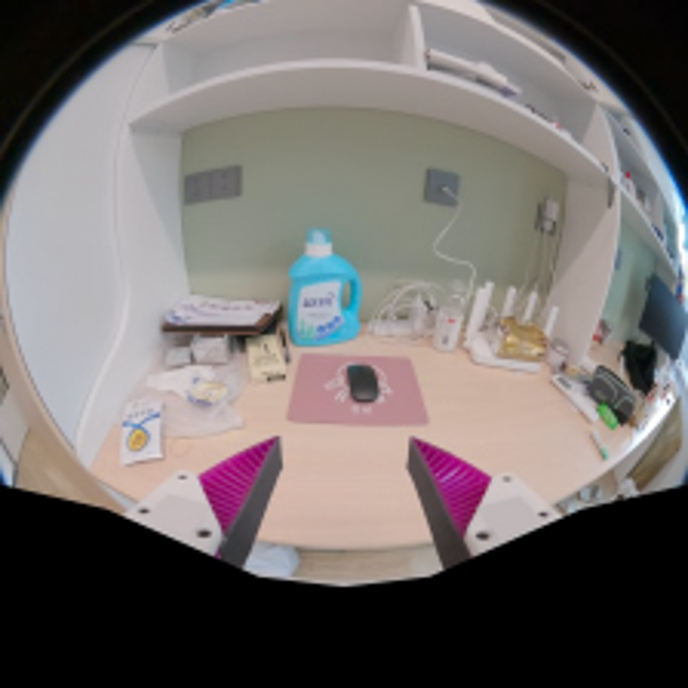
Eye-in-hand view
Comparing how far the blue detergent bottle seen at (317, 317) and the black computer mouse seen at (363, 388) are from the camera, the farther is the blue detergent bottle.
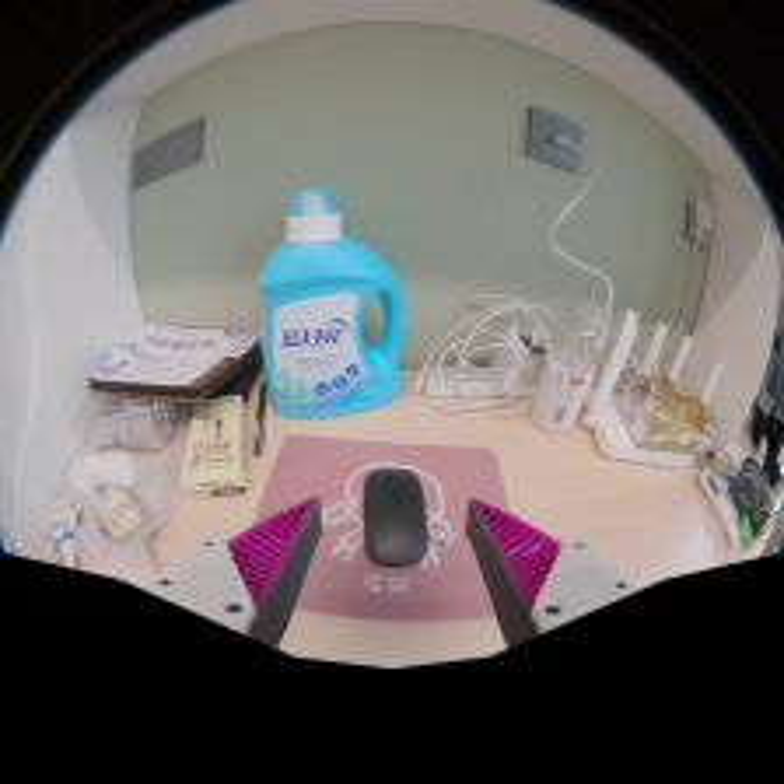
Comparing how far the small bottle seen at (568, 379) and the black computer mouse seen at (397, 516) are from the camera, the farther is the small bottle.
